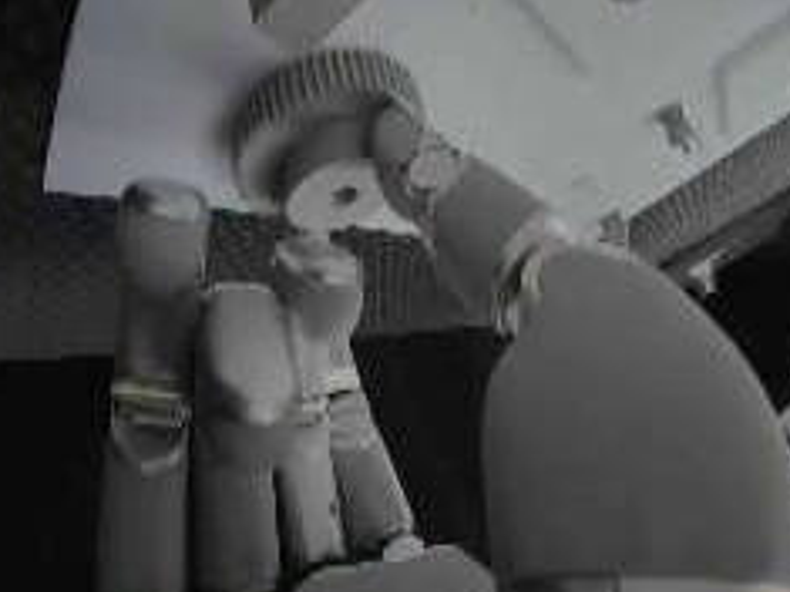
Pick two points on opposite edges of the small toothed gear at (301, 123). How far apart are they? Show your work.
Actual size ≈ 4.8 cm
Edge pixels: (237, 163), (397, 64)
Size in pixels = sqrt((397 - 237)^2 + (163 - 64)^2) = 188 px
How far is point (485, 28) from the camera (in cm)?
12.1
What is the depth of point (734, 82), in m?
0.19
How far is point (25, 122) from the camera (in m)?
0.09
